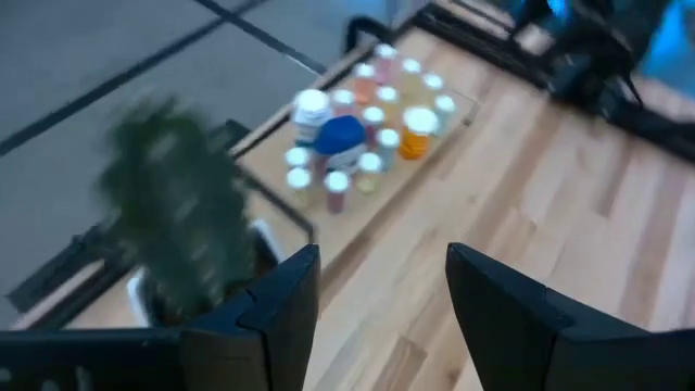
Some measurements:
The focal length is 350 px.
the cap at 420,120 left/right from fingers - Right: 0.08 m
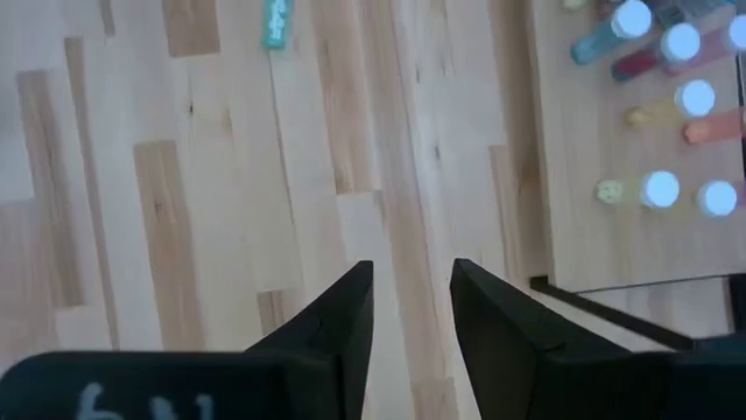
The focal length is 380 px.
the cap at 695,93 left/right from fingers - Right: 0.23 m
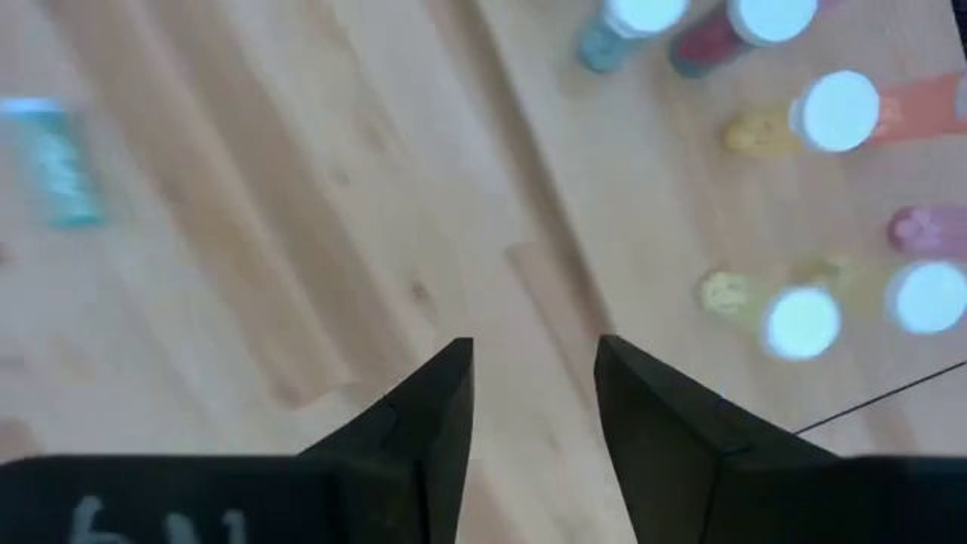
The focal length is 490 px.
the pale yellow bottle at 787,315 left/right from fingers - Right: 0.10 m
